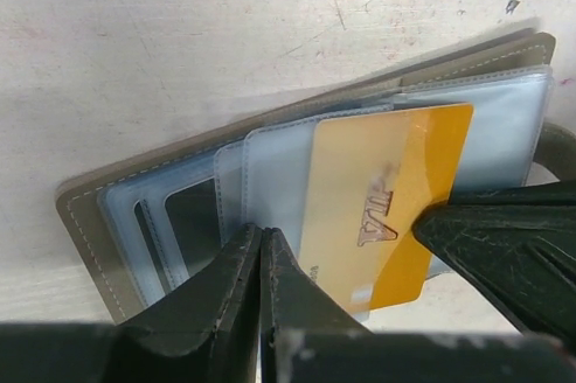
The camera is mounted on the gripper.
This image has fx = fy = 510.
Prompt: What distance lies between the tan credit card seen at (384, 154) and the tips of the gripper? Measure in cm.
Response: Roughly 4.5 cm

